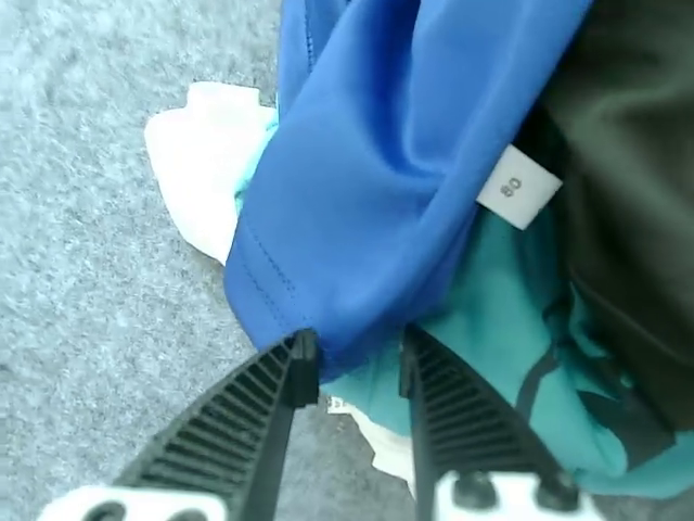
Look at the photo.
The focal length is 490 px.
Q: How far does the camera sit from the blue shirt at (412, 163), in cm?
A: 12.0 cm.
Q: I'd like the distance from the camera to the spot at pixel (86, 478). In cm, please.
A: 22.6 cm.
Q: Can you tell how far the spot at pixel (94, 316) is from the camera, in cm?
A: 22.1 cm.
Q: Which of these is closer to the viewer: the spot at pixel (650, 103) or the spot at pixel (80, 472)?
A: The spot at pixel (650, 103).
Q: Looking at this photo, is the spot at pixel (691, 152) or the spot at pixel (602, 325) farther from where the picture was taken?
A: The spot at pixel (602, 325).
